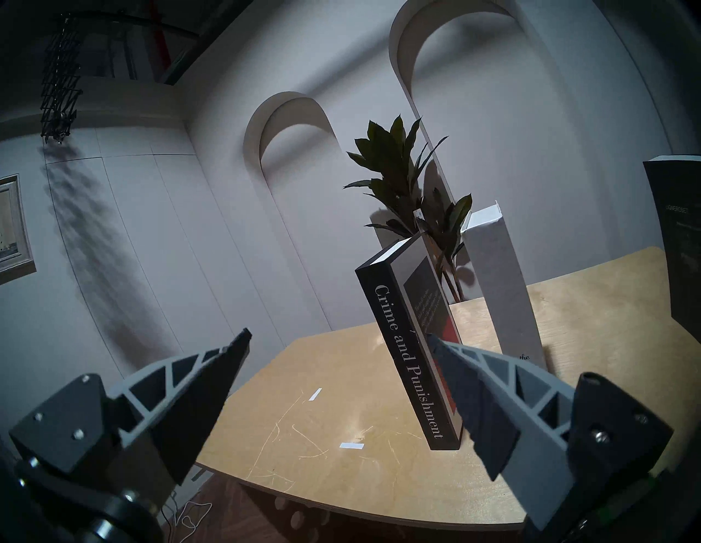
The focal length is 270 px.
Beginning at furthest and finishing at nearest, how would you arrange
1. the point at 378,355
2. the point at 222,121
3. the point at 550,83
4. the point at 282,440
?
the point at 222,121 > the point at 550,83 > the point at 378,355 > the point at 282,440

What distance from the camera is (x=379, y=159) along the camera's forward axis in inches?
50.19

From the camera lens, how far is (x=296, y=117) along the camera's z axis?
1.92 meters

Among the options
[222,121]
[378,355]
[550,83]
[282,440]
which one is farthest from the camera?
[222,121]

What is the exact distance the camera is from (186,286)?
5.886 feet

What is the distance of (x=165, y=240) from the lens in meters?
1.76

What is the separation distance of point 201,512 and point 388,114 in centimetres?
253.4

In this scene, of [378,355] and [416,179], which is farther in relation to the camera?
[416,179]

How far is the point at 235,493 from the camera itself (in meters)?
1.32

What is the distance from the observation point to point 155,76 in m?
2.54

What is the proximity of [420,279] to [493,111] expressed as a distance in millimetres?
1585

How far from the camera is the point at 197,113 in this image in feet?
6.72

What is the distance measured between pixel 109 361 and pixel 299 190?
5.590 feet

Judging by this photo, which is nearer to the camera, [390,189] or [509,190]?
[390,189]

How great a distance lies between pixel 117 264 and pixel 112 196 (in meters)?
0.46

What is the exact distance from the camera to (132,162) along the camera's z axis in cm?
166.0

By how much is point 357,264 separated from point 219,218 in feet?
4.04

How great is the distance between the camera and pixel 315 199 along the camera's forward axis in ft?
6.73

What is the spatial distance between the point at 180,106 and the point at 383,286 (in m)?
2.76

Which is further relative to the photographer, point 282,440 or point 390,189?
point 390,189

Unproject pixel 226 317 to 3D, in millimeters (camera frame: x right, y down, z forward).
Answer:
(-892, 365, 1992)

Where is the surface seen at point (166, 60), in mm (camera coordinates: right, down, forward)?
(-2058, -2431, 2524)

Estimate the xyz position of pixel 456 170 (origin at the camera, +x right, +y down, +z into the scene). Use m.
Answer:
(0.695, -0.615, 1.584)
